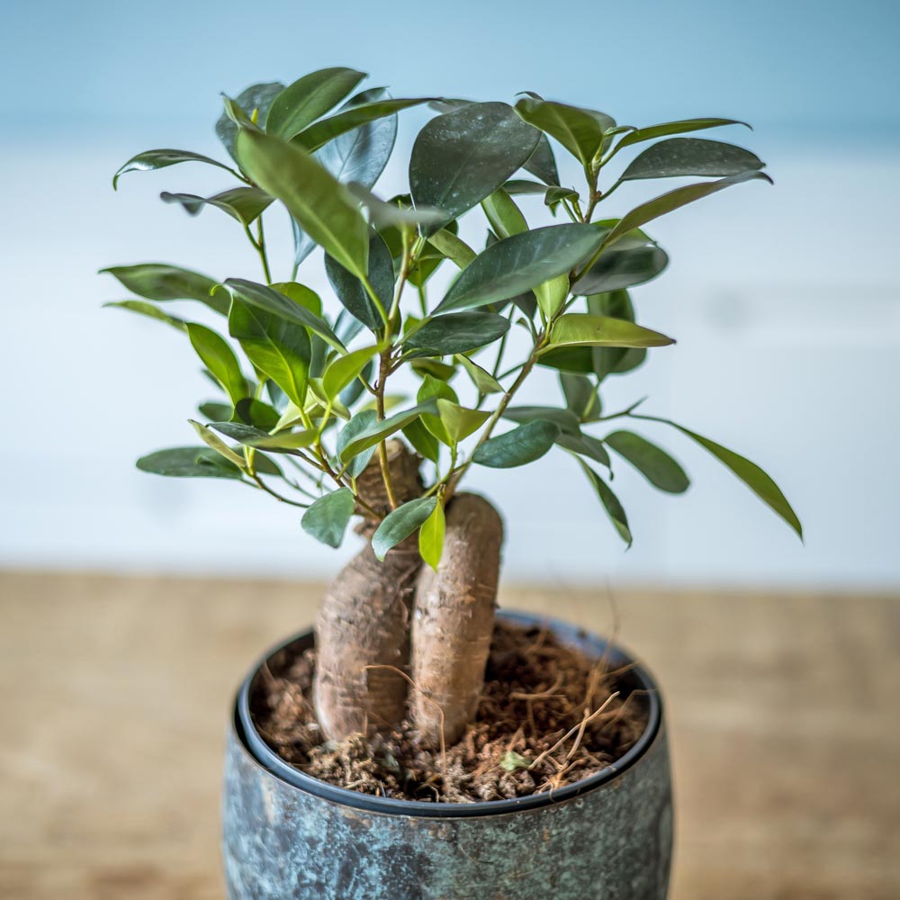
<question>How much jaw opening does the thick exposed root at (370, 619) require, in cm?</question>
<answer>approximately 2.9 centimeters</answer>
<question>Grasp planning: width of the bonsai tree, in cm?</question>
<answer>approximately 20.5 centimeters</answer>
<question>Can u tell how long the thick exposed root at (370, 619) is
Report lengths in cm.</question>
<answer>approximately 10.1 centimeters</answer>
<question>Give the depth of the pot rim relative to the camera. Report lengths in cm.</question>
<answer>approximately 44.0 centimeters</answer>
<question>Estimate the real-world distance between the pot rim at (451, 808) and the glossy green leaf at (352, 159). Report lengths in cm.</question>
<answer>approximately 19.5 centimeters</answer>
